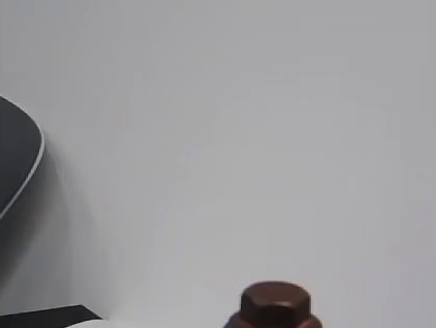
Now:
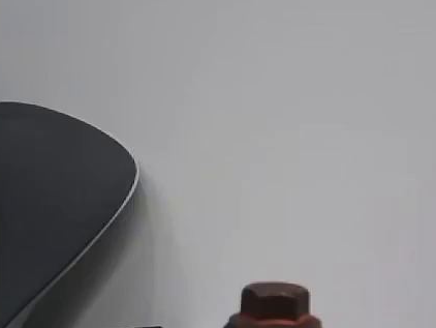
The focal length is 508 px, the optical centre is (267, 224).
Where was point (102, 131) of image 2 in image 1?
[0, 98]
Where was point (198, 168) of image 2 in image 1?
[110, 134]
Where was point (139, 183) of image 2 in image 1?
[47, 152]
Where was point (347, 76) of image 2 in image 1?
[259, 30]
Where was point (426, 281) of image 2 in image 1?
[347, 239]
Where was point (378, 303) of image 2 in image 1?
[303, 264]
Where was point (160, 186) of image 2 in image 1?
[70, 156]
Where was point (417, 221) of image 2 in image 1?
[336, 180]
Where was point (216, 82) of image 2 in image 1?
[121, 39]
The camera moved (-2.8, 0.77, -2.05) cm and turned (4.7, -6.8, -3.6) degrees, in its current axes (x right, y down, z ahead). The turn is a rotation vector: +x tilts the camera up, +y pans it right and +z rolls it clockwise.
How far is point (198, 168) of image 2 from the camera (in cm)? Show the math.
Same point in image 1: (110, 134)
Lens distortion: small
With the camera's turn undone = (110, 134) rotated by (-4.7, 6.8, 3.6) degrees = (180, 171)
Disparity in x = 180 − 198 = -18 px
Pixels from centre = 180 − 267 = -87 px
Depth = (focal length × move right − pixels from centre × move ahead) / disparity = (508 × (-2.8) − (-87) × (-2.05)) / (-18) = (-1422.4 − 178.35) / (-18) = -1600.75 / (-18) = 88.9 cm
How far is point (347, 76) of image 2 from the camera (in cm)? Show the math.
Same point in image 1: (259, 30)
Lens distortion: small
With the camera's turn undone = (259, 30) rotated by (-4.7, 6.8, 3.6) degrees = (330, 77)
Disparity in x = 330 − 347 = -17 px
Pixels from centre = 330 − 267 = 63 px
Depth = (focal length × move right − pixels from centre × move ahead) / disparity = (508 × (-2.8) − 63 × (-2.05)) / (-17) = (-1422.4 − (-129.15)) / (-17) = -1293.25 / (-17) = 76.1 cm
